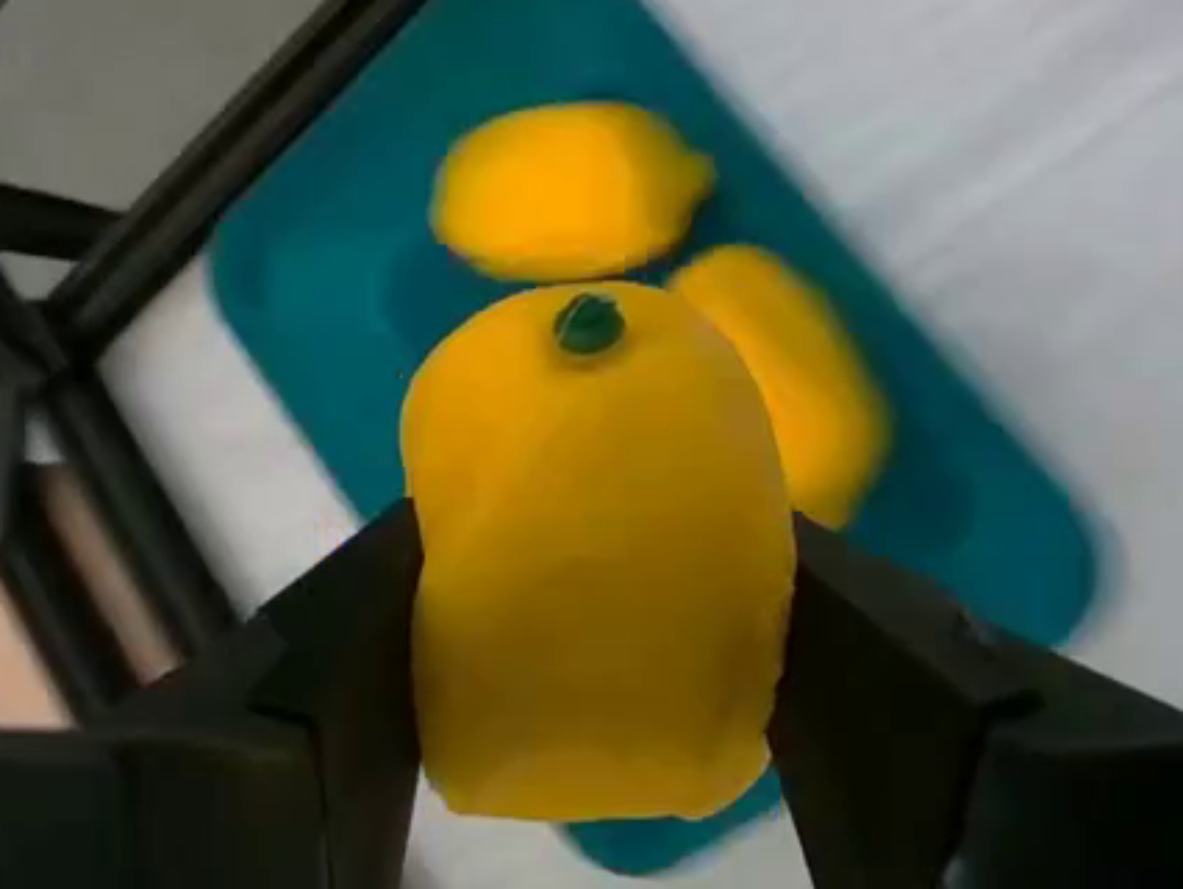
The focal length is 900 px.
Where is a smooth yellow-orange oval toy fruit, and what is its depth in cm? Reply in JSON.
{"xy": [592, 470], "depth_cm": 8.3}
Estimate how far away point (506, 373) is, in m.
0.089
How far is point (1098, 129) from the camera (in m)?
0.208
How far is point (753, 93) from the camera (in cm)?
23.6
